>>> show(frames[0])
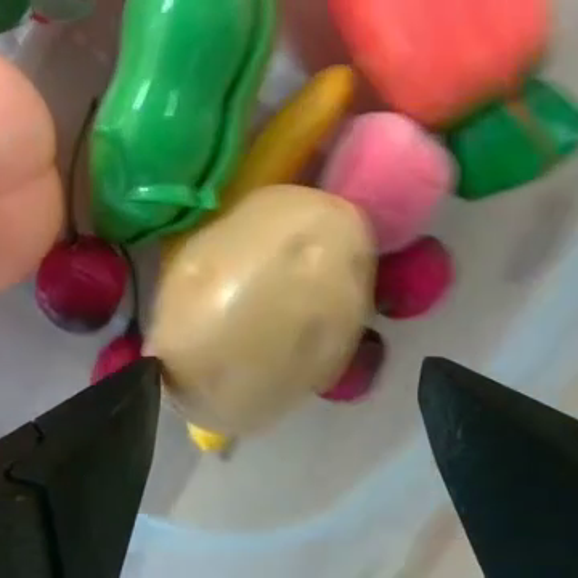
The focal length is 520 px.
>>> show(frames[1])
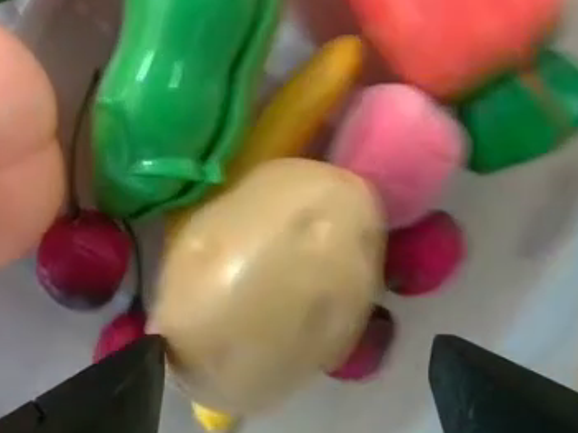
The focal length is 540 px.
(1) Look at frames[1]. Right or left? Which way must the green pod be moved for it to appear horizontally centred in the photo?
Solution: Right.
